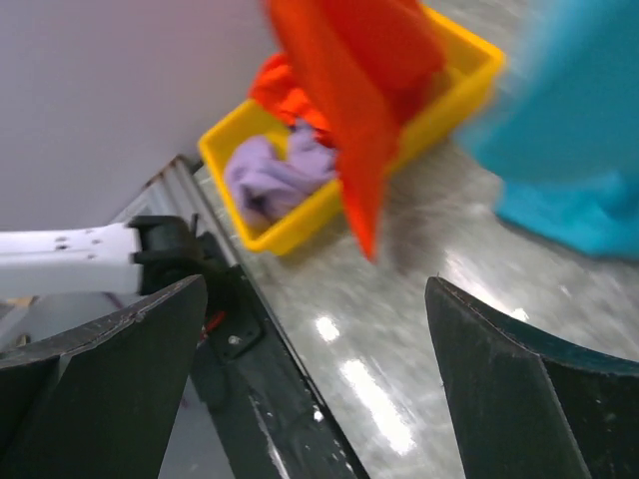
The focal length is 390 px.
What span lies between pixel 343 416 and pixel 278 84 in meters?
0.435

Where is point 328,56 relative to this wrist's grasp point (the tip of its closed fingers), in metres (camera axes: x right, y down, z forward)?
(0.007, -0.168, 0.173)

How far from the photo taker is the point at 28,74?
515mm

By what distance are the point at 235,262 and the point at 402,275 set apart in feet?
0.793

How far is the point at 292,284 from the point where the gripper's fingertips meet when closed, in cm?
35.4

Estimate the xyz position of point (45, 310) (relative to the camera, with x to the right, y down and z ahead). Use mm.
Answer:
(-498, 129, 684)

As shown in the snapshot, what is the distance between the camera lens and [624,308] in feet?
1.118

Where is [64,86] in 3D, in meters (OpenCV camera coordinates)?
(-0.369, -0.212, 0.544)

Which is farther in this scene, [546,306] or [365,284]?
[365,284]

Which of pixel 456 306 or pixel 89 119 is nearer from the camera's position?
pixel 456 306

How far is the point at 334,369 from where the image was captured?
1.405 feet

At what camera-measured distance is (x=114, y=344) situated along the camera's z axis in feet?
0.287

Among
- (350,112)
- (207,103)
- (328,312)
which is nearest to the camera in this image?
(350,112)

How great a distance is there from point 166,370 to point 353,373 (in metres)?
0.331

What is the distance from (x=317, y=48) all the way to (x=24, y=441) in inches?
12.31

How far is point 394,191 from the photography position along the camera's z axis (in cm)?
49.3

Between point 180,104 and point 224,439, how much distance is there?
51.2 cm

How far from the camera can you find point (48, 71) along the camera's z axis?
1.718 ft

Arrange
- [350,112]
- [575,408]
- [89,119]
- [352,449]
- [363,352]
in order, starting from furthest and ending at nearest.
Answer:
[89,119] > [363,352] > [352,449] > [350,112] > [575,408]

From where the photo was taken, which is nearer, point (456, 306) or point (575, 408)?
point (575, 408)

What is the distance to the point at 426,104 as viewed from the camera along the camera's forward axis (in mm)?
520

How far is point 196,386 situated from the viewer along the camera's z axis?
48.6 centimetres

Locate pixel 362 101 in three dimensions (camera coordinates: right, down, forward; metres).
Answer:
(0.033, -0.125, 0.360)

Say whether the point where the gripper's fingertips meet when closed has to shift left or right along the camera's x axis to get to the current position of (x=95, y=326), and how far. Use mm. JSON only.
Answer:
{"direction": "left", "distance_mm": 51}

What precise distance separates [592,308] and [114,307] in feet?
2.073

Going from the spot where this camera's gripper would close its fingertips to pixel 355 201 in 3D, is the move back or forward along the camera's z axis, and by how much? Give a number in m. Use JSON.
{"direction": "forward", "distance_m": 0.221}

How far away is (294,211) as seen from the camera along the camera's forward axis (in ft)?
1.599
